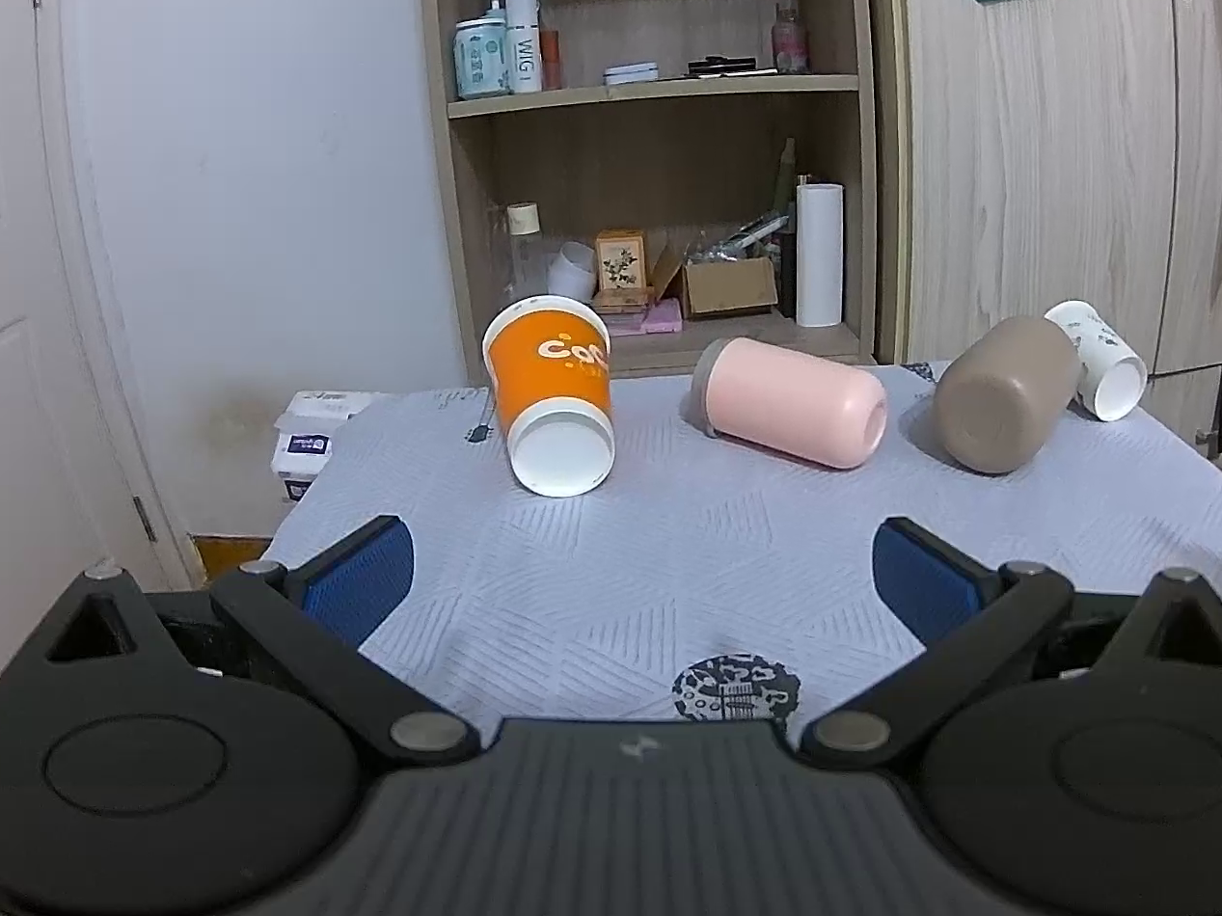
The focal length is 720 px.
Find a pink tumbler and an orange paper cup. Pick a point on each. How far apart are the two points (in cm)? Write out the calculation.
Pink tumbler: at (805, 406), depth: about 39.7 cm
Orange paper cup: at (548, 345), depth: about 43.5 cm
Difference in the image plane: about 15.2 cm
Depth difference = 43.5 - 39.7 = 3.8 cm
Total distance = sqrt(difference in the image plane^2 + depth difference^2) = sqrt(15.2^2 + 3.8^2) = 15.7 cm
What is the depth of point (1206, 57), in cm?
61.1
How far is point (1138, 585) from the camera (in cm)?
26.9
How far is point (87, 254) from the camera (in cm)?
105.6
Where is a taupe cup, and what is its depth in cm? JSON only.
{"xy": [998, 401], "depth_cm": 35.6}
